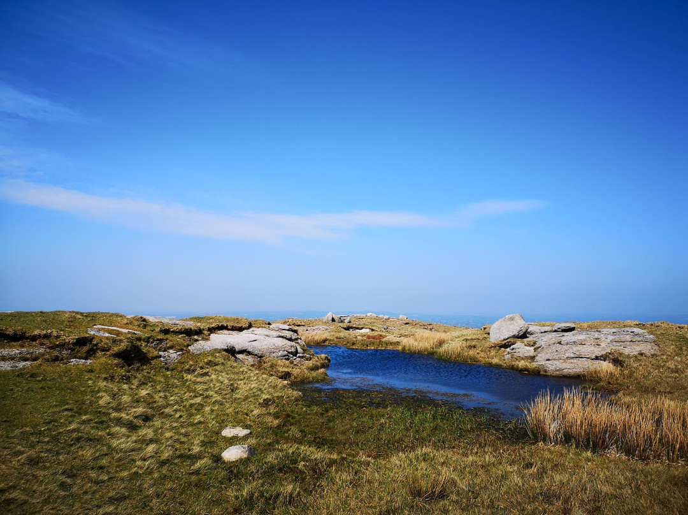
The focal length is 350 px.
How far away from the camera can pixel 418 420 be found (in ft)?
57.8

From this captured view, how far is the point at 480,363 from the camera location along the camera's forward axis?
3769 centimetres

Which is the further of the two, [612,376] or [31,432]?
[612,376]

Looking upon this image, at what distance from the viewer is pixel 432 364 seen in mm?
37875

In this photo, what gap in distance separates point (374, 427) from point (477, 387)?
14115mm

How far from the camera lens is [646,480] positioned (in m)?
9.93

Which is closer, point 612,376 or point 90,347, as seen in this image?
point 90,347

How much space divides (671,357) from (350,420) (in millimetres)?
29708

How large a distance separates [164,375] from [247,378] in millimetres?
4917

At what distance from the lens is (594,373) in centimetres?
2877

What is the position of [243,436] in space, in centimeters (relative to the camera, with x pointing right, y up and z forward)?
(-395, -705, 1374)

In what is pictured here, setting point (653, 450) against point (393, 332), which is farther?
point (393, 332)

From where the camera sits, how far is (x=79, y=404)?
1334 centimetres

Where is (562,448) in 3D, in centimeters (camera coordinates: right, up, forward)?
(859, -749, 1372)

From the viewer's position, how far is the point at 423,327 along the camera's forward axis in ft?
251

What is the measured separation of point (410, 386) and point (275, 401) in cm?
1211

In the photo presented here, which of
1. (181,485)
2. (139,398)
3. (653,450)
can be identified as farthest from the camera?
(139,398)

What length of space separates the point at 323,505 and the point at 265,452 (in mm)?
4071

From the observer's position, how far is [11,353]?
631 inches

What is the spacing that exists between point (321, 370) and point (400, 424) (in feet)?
48.4

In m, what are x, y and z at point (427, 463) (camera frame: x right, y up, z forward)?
(2.87, -7.10, 12.05)

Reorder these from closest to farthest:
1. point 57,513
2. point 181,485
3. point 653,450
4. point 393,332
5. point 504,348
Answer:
point 57,513 → point 181,485 → point 653,450 → point 504,348 → point 393,332

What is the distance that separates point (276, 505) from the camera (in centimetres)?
926
